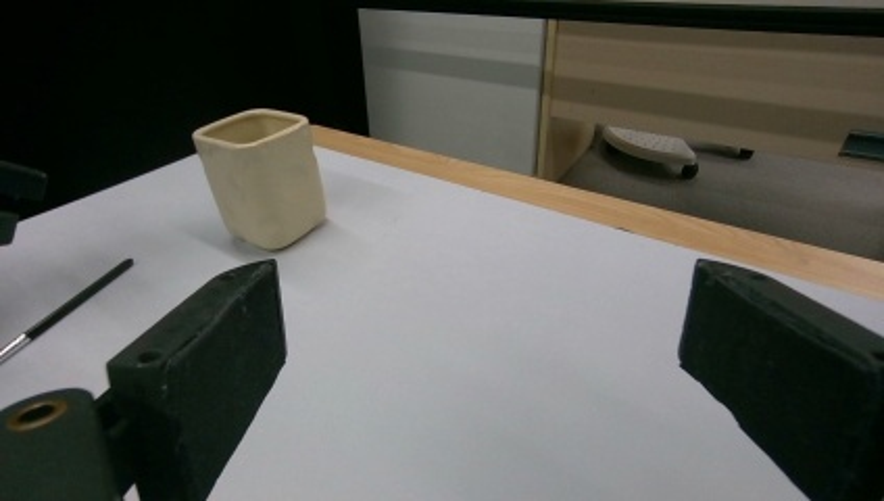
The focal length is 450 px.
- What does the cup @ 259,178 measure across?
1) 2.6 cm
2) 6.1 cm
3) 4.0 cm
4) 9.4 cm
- 4
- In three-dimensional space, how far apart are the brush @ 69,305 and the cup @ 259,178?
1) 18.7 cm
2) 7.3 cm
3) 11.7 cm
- 1
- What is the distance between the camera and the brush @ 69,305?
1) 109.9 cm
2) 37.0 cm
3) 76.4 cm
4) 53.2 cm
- 2
